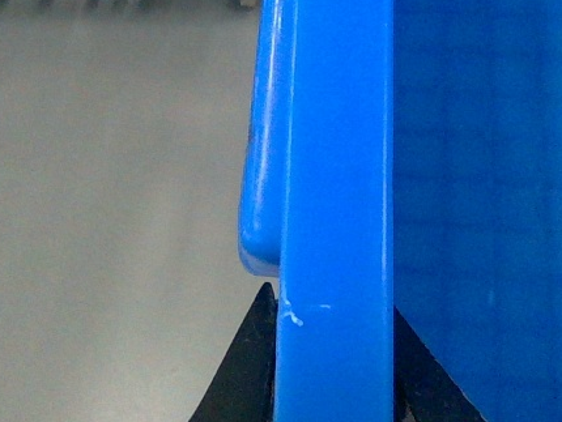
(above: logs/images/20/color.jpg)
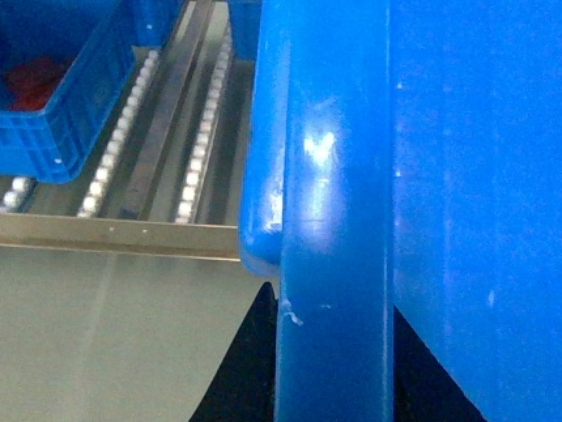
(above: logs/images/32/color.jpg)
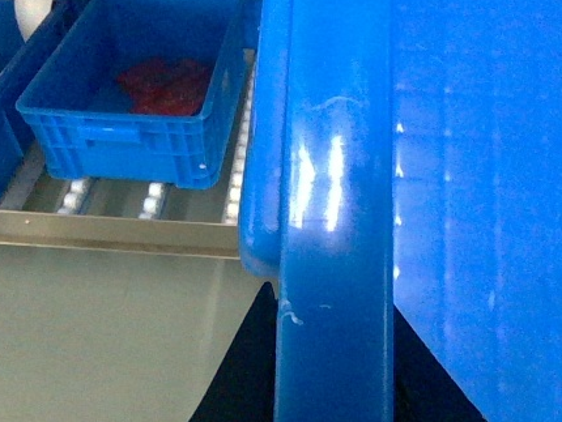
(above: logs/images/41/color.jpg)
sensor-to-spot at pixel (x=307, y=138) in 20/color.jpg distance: 73 millimetres
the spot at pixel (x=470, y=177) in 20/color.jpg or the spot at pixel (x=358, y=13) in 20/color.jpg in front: the spot at pixel (x=358, y=13) in 20/color.jpg
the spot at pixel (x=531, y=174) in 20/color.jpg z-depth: 237 millimetres
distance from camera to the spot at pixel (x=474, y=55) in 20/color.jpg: 249 millimetres
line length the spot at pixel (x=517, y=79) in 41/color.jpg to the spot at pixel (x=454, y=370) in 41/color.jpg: 135 millimetres
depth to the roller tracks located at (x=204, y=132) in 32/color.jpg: 1030 millimetres
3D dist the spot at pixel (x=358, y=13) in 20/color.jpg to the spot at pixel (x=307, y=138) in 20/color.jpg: 21 millimetres
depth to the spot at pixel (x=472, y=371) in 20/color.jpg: 220 millimetres
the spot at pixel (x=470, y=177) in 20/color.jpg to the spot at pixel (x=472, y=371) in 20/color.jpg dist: 83 millimetres
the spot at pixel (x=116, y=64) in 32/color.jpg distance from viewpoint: 1078 millimetres
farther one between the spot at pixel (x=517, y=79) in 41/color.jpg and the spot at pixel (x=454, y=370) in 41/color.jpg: the spot at pixel (x=517, y=79) in 41/color.jpg
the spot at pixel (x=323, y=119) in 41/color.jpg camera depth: 72 millimetres
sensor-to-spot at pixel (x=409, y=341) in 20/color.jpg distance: 80 millimetres
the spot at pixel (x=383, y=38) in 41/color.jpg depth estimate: 74 millimetres
